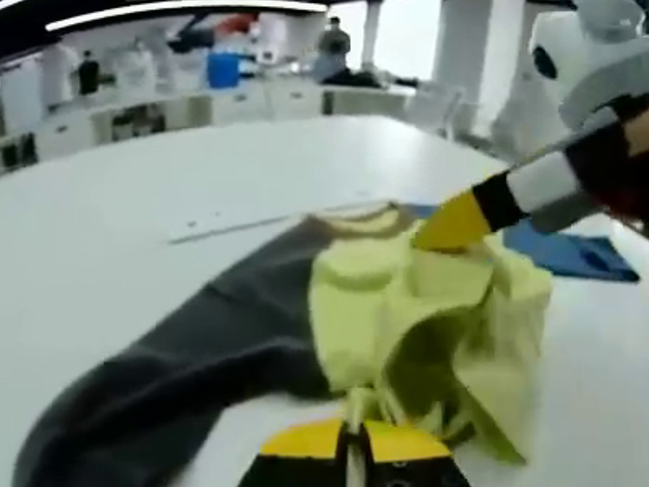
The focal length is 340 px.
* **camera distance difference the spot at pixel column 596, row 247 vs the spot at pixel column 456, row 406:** 233 mm
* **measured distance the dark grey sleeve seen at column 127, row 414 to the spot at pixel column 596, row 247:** 556 mm
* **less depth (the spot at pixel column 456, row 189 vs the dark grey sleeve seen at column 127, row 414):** the dark grey sleeve seen at column 127, row 414
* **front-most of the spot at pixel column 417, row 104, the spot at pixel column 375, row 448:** the spot at pixel column 375, row 448
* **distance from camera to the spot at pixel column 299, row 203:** 423 mm
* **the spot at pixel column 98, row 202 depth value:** 420 mm
